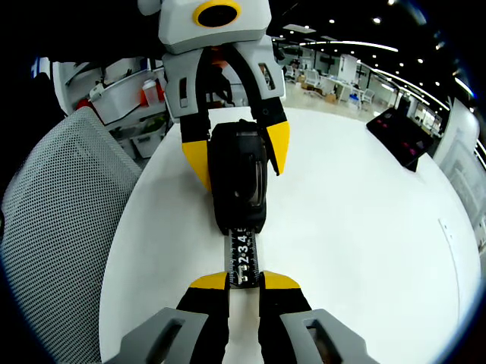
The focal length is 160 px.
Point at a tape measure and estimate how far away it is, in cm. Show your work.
Location: (244, 261)
Edge pixels: (230, 258), (257, 258)
Span in the image = 257 - 230 = 27 px
True span ≈ 2.2 cm
Depth = focal length * true span / span in the image = 160 * 2.2 / 27 = 13.0 cm
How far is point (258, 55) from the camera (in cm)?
9.3
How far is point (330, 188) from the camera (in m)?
0.190
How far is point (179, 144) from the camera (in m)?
0.280
